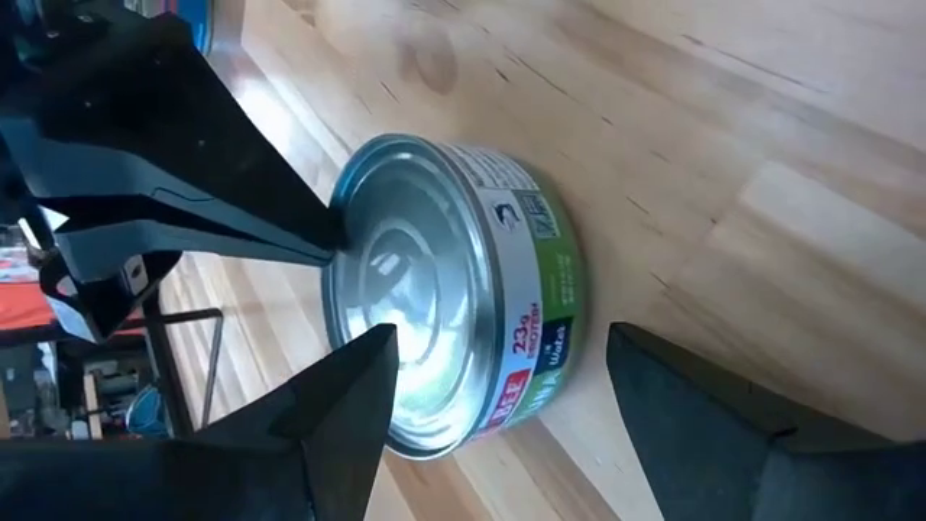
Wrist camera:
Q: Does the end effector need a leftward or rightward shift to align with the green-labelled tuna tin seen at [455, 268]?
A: left
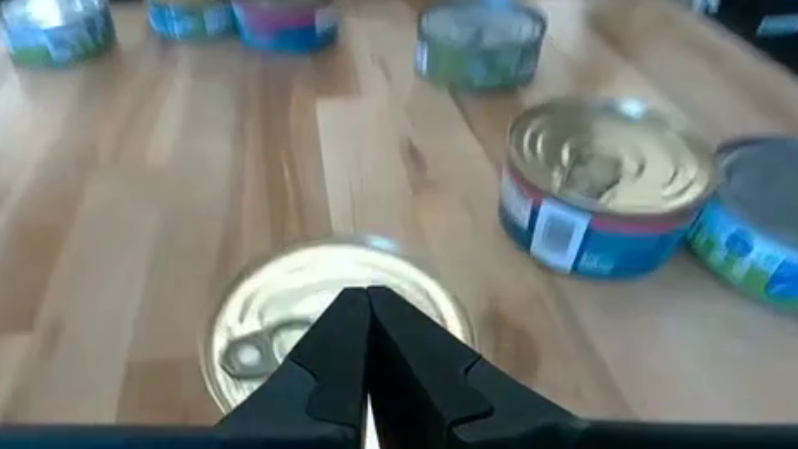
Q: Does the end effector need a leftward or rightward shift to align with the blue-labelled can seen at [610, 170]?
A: right
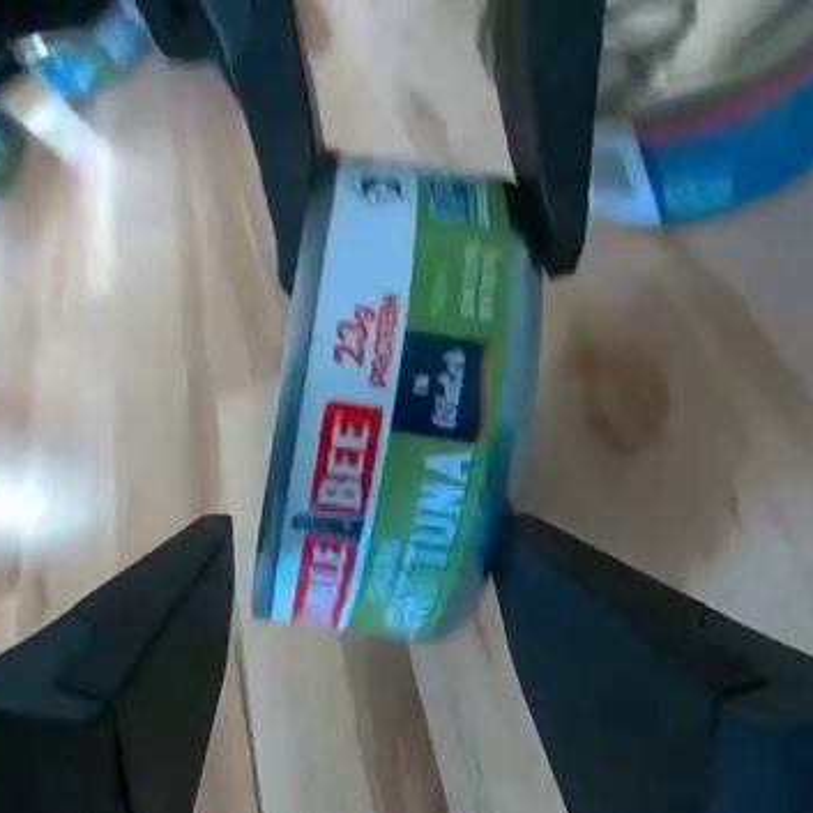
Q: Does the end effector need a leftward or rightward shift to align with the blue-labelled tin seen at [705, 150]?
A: right
